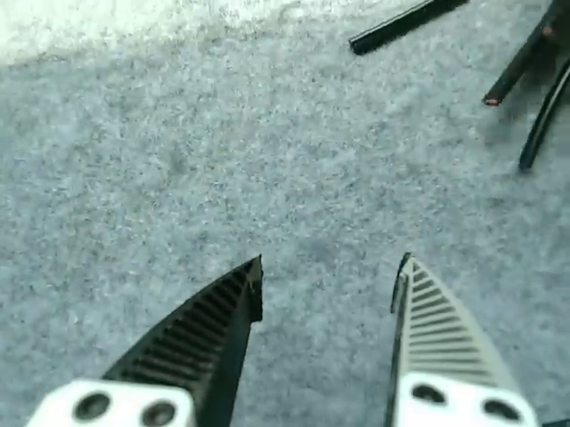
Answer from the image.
Figure out whether the surface at <61, 41> or the surface at <509, 116> is nearer the camera.

The surface at <509, 116> is the nearer one.

Figure out whether the surface at <267, 66> or the surface at <533, 351> is nearer the camera.

The surface at <533, 351> is the nearer one.

If I'm looking through this camera, how far away is the surface at <286, 20>, in meters?

Looks like 0.151 metres.

What is the distance between the camera and the surface at <77, 158>, in meters?

About 0.162 metres from the camera.

